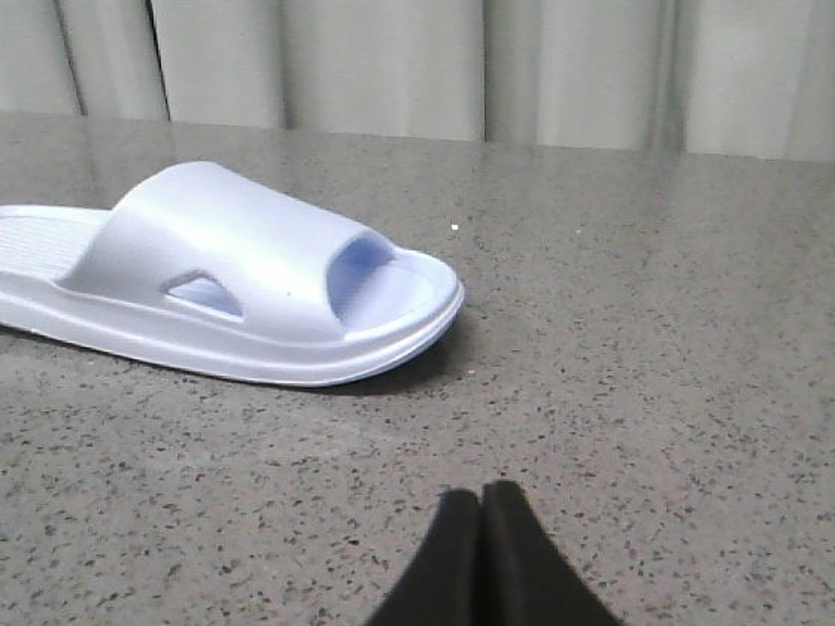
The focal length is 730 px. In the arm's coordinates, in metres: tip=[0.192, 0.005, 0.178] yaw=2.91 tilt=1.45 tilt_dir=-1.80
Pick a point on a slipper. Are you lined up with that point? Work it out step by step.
Slipper: at (213, 274)
Where the gripper would land if it went straight down: below the picture
Error right in the picture ≈ -0.096 m
Error up in the picture ≈ 0.159 m
Picture right, in the arm's axes = (cos(yaw), sin(yaw)) = (cos(2.91), sin(2.91)) = (-0.973, 0.230)
Picture up, in the arm's axes = (-sin(yaw), cos(yaw)) = (-0.230, -0.973)
Move = error right * picture right + error up * picture up = -0.096 * (-0.973, 0.230) + 0.159 * (-0.230, -0.973) = (0.057, -0.177) m
Goal = tip + move = (0.192, 0.005) + (0.057, -0.177) = (0.249, -0.172) m
Distance to move = sqrt(0.057^2 + (-0.177)^2) = 0.186 m
Lined up (within 0.02 m)? 0.186 >= 0.02, so no
